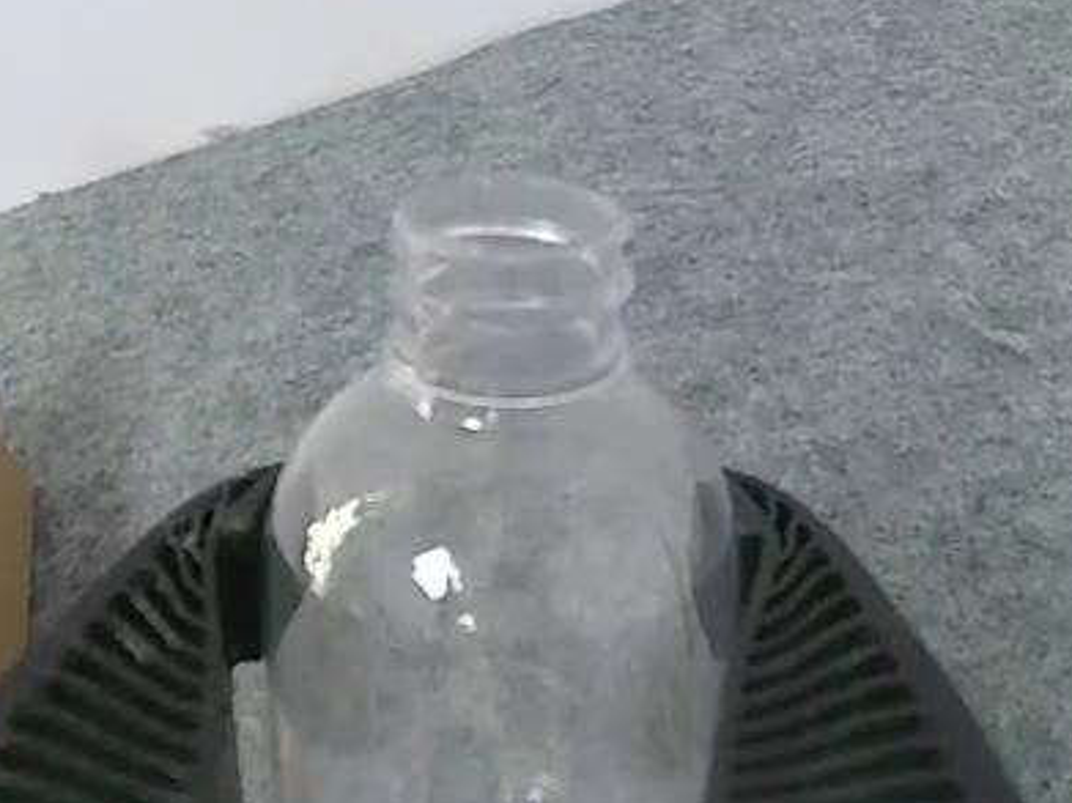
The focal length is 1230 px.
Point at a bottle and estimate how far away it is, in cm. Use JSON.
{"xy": [503, 552], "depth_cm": 11.0}
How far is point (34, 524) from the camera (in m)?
0.336
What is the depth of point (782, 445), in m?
0.297
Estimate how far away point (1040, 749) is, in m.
0.232
